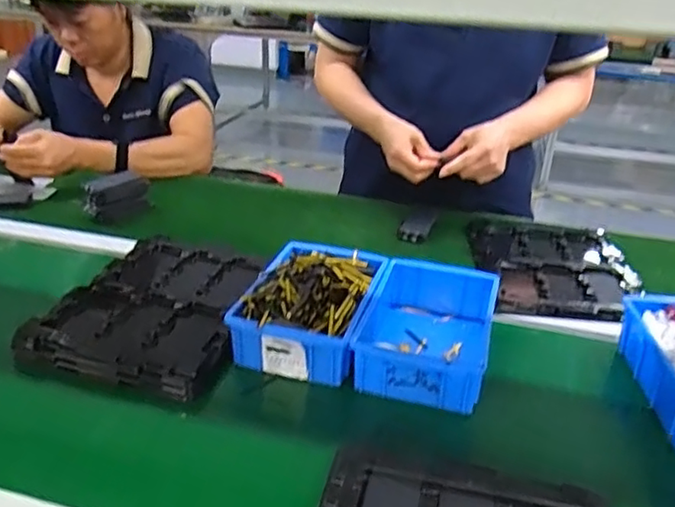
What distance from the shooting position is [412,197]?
3.658 feet

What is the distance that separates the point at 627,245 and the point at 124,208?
0.829 metres

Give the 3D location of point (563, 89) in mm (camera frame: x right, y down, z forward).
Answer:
(387, -281, 1048)

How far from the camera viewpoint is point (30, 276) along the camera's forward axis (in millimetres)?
1191

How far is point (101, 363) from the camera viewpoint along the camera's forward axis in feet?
2.123

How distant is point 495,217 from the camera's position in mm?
1032

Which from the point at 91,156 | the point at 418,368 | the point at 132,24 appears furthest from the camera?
the point at 132,24

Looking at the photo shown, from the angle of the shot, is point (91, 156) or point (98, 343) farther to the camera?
point (91, 156)

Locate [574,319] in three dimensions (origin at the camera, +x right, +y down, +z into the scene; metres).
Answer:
(0.294, 0.082, 0.758)

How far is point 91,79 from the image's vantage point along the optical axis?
1281 mm

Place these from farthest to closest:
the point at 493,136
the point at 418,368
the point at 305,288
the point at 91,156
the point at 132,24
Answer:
the point at 132,24, the point at 91,156, the point at 493,136, the point at 305,288, the point at 418,368

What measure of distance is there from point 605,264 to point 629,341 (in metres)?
0.243

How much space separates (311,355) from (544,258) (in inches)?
18.22

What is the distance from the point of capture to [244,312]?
0.648 meters

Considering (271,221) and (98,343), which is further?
(271,221)

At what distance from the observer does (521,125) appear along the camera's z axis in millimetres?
992

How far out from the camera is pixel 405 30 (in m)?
1.008

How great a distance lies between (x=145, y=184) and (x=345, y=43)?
1.453 ft

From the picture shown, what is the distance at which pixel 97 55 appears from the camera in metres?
1.241

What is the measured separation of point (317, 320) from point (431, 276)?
0.632 feet

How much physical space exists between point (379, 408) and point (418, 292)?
0.607ft

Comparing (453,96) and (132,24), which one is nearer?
(453,96)

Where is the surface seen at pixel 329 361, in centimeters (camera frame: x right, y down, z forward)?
(-0.8, 11.1, 62.9)
